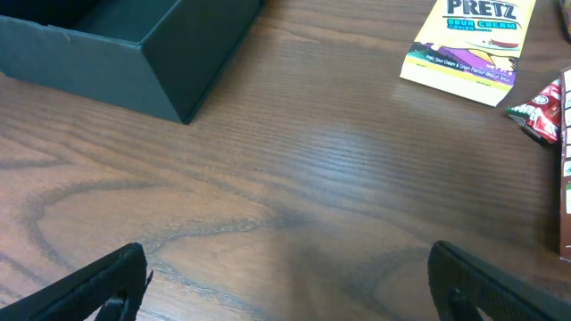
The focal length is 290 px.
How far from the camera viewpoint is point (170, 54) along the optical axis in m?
0.201

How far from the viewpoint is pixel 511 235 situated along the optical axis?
18.0cm

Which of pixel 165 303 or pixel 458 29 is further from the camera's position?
pixel 458 29

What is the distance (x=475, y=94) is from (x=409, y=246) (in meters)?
0.137

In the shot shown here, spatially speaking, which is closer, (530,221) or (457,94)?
(530,221)

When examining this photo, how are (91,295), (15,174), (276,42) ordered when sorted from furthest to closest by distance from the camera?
(276,42) > (15,174) > (91,295)

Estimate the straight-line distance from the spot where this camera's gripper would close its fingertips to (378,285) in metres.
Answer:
0.102

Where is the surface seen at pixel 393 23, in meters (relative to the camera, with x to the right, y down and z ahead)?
(0.112, -0.138, 0.292)

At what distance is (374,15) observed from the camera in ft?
0.988

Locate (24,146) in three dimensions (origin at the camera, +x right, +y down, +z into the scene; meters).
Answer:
(-0.214, -0.010, 0.238)

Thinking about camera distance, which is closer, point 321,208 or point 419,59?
point 321,208

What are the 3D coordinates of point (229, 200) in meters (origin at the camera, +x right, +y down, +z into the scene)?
(-0.037, 0.029, 0.203)

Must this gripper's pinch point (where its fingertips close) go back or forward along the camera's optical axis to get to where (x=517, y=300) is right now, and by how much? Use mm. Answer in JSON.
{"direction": "back", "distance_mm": 35}

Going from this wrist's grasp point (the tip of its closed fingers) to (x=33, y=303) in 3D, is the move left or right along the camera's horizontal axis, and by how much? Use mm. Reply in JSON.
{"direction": "left", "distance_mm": 50}

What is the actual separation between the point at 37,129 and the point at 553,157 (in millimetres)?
407

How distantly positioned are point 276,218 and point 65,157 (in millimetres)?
178

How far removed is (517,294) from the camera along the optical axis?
0.061m

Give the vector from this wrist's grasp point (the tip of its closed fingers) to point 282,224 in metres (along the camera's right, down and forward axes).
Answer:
(0.000, 0.008, 0.097)

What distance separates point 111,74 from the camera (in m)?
0.209

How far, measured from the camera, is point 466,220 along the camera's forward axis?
18.6 cm

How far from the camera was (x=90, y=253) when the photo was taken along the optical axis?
0.619ft

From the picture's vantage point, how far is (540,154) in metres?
0.208

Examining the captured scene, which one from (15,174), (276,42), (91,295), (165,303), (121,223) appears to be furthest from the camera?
(276,42)

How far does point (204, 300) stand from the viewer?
171mm

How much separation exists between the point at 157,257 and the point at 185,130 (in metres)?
0.101

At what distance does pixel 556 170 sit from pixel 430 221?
101mm

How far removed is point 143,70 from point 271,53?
127 mm
